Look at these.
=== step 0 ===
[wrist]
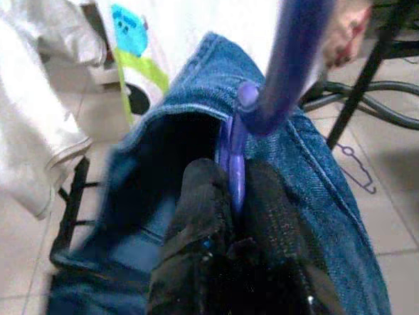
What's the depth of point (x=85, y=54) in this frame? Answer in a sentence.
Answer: I'd say 56.7 cm.
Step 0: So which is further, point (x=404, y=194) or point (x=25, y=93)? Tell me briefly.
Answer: Probably point (x=404, y=194).
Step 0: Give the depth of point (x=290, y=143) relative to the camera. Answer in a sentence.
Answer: It's 10.6 cm away.
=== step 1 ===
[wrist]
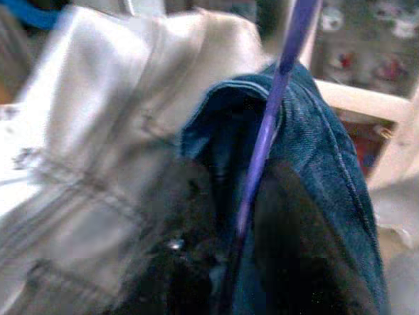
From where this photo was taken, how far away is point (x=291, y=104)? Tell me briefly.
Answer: Estimated at 10.5 cm.
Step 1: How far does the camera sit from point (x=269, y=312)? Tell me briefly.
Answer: Roughly 7.2 cm from the viewpoint.
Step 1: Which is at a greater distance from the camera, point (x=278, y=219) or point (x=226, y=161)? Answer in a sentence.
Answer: Point (x=226, y=161) is the more distant one.
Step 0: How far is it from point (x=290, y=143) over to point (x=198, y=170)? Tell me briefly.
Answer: 4.3 cm
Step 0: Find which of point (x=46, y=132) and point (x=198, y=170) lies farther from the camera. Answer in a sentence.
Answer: Point (x=46, y=132) is further.
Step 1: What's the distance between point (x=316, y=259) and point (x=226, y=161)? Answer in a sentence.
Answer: My estimate is 5.4 cm.
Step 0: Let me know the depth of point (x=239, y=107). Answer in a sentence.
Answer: It's roughly 6.3 cm from the lens.
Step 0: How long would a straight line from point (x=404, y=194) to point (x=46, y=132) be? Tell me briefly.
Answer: Close to 98.5 cm.
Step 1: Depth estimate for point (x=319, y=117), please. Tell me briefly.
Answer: Looks like 10.8 cm.
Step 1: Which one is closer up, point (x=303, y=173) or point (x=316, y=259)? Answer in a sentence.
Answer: Point (x=316, y=259) is nearer.
